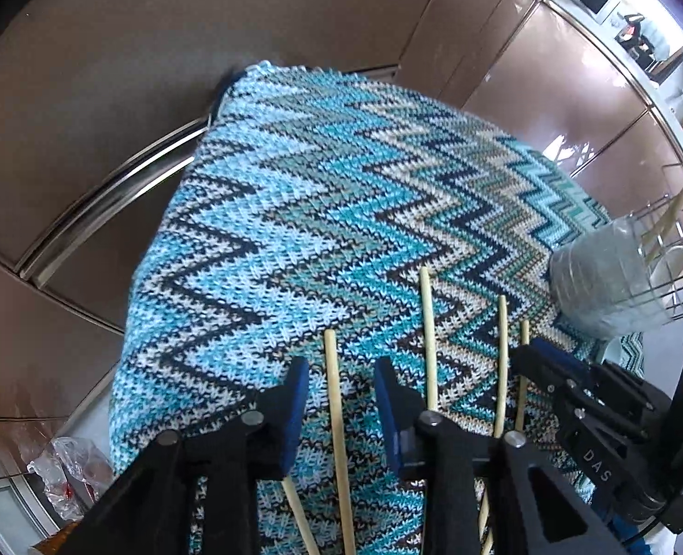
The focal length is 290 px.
1. i need the depth for point [324, 277]
Measure in millimeters.
151
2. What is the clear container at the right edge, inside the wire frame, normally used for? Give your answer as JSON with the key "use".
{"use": "holding or storing items such as utensils"}
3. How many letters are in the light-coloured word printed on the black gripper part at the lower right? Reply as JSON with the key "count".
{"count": 3}
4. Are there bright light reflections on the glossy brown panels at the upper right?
Yes, bright reflections show on the glossy brown panels there.
5. Need depth of the zigzag knitted cloth at [300, 210] from the camera. Measure in millimeters.
163
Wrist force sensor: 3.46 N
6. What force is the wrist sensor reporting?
The wrist sensor is reporting a force of 3.46 N.
